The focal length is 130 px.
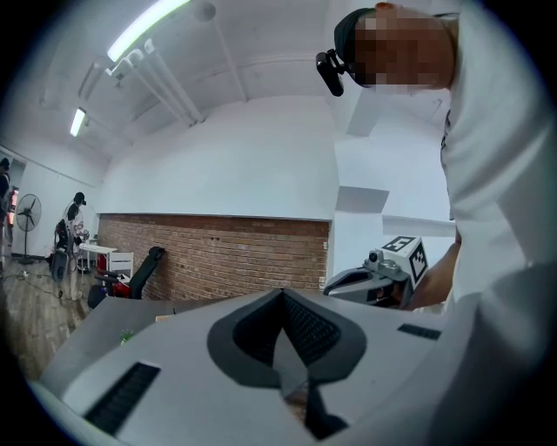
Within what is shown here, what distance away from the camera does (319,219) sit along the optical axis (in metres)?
1.067

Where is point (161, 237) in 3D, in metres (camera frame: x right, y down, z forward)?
(-1.560, 0.185, 1.389)

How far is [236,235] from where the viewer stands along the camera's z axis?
1.270m

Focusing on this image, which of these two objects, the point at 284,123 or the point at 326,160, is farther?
the point at 284,123

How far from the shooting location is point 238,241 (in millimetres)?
1258

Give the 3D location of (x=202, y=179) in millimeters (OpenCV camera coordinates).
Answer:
(-837, -472, 1269)

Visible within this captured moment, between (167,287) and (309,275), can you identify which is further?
(167,287)

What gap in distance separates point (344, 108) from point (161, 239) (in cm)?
250.6

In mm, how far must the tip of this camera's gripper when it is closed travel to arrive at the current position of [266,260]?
1135

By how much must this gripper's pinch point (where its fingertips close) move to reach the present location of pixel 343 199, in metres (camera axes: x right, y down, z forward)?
(0.475, -0.232, 0.825)

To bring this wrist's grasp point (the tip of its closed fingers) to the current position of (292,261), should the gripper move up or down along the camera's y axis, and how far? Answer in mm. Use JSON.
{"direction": "down", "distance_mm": 297}

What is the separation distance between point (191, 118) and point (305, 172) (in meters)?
1.851

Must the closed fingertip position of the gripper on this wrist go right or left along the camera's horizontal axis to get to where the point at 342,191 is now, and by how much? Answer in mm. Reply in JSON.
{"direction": "right", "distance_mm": 447}

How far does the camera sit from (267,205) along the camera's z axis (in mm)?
1130

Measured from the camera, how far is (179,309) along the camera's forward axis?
1.956 feet

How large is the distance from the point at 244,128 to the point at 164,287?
223.4 centimetres

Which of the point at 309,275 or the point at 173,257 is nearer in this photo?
the point at 309,275

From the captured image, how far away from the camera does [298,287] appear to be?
1124mm

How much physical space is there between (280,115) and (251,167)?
0.796 metres

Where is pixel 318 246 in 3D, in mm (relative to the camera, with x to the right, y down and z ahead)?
(358, 215, 1161)

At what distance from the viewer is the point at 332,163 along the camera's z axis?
3.697ft

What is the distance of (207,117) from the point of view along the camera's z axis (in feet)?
4.847

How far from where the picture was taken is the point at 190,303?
27.66 inches

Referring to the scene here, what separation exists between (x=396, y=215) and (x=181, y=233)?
2.246 metres

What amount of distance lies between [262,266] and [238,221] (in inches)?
19.52
